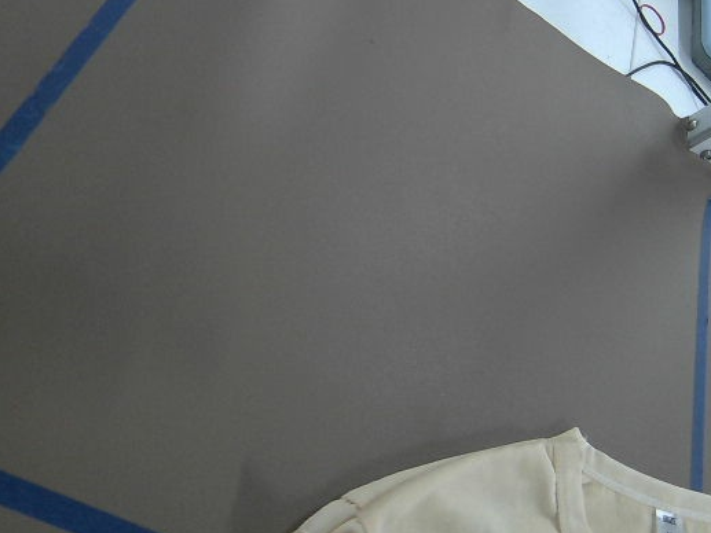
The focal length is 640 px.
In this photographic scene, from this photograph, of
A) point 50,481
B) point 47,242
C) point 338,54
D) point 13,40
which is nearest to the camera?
point 50,481

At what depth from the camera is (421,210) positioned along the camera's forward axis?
13.48 inches

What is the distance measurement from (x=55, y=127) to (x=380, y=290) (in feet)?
0.53

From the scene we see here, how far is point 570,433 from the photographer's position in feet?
1.10

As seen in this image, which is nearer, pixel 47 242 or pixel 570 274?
pixel 47 242

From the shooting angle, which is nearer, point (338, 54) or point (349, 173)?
point (349, 173)

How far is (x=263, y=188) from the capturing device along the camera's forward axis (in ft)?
0.99

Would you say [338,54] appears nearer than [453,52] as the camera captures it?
Yes

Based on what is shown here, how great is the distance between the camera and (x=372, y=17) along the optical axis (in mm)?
375

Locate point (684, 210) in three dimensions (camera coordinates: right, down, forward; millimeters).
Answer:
(232, -39, 453)

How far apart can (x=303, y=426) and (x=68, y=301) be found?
107mm

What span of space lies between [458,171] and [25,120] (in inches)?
8.68

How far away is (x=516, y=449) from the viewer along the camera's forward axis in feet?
1.03

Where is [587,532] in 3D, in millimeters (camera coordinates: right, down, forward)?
(115, 132, 319)

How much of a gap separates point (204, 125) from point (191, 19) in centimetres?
6.0

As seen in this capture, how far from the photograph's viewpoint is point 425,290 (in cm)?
32.6

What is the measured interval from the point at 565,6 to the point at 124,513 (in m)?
0.64

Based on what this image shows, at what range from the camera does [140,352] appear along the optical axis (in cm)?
25.1

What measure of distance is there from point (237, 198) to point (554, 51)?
0.901 feet

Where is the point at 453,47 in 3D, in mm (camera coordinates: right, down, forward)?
(61, -137, 399)

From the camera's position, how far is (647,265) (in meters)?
0.41

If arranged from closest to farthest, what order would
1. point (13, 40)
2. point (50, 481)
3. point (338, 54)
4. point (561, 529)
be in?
point (50, 481) < point (13, 40) < point (561, 529) < point (338, 54)

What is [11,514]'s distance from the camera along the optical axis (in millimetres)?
214
